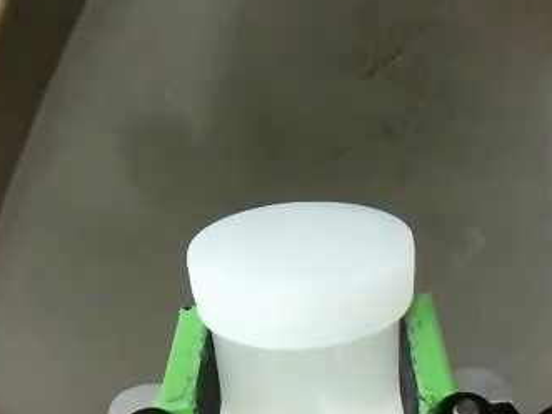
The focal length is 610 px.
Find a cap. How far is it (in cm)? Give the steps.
Position in the image: (299, 269)
Opposite edges: (189, 276), (414, 276)
Span in the image = 414 − 189 = 225 px
Physical span ≈ 5.0 cm
Distance = focal length × physical span ÷ span in the image = 610 × 5.0 ÷ 225 = 13.6 cm
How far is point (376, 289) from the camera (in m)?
0.125
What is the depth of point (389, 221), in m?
0.143
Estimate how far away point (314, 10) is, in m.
0.182
